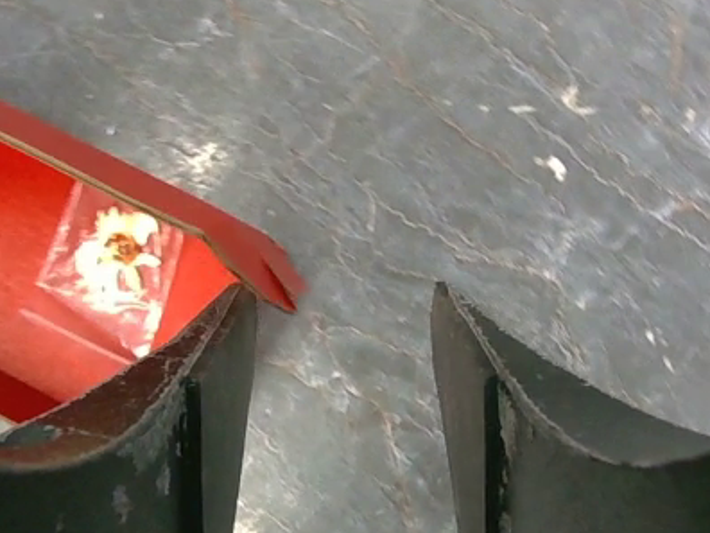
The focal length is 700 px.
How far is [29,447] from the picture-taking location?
2.79 inches

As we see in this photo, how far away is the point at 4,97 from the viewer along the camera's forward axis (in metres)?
0.236

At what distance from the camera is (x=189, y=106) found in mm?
237

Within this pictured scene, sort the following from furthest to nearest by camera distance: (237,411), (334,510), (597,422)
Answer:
(334,510), (237,411), (597,422)

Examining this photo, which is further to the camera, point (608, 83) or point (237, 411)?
point (608, 83)

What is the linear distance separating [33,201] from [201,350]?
0.154 metres

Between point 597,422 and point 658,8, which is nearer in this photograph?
point 597,422

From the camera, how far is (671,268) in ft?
0.775

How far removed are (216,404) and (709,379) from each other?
0.631 feet

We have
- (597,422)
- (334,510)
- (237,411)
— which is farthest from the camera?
(334,510)

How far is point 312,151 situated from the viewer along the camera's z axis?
9.31 inches

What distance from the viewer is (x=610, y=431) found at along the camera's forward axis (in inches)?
2.98

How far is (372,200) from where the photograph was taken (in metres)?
0.236

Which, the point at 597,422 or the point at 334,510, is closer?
the point at 597,422

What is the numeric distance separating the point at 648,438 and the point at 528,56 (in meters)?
0.193

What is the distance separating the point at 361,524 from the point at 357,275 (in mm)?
80

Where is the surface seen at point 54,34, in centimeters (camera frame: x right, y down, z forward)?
(-10.5, -8.1, 23.7)

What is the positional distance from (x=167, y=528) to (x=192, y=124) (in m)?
0.181

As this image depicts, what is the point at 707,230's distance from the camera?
23.7 cm

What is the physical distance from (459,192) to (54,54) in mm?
148

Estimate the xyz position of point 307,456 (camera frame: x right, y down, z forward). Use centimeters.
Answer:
(-1.5, 6.1, 23.1)

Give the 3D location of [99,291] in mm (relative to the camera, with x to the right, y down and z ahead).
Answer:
(-84, 8, 230)

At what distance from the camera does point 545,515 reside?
6.5cm
